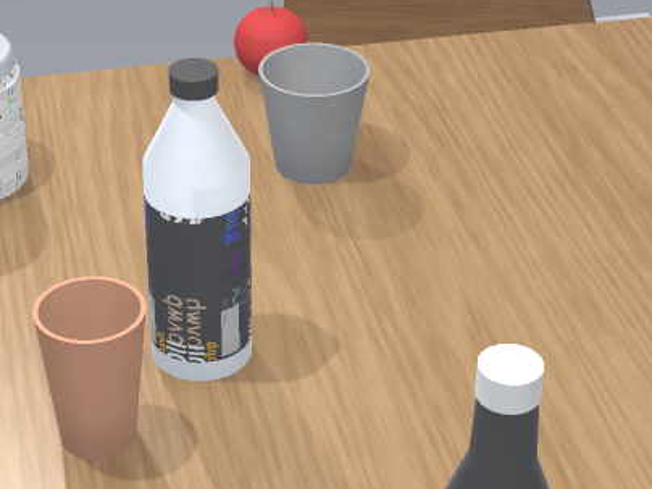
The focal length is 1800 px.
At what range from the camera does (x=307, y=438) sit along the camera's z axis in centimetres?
112.6

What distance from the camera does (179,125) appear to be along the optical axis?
42.68 inches

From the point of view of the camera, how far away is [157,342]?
1172mm

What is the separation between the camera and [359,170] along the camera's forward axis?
54.60 inches

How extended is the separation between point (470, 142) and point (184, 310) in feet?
1.209

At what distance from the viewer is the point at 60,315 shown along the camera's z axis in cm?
109.7

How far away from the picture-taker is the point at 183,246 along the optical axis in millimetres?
1112

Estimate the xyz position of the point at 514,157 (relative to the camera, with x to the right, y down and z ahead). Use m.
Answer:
(0.146, -0.068, 1.405)

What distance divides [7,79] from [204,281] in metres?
0.273

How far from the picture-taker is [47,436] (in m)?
1.123

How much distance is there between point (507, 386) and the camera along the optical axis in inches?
31.71

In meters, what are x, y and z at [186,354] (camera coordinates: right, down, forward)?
(-0.090, 0.071, 1.160)

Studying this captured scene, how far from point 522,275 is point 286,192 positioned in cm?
19.7

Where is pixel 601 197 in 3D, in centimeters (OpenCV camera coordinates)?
(20.6, -3.5, 135.9)

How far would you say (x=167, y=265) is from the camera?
112.6 cm
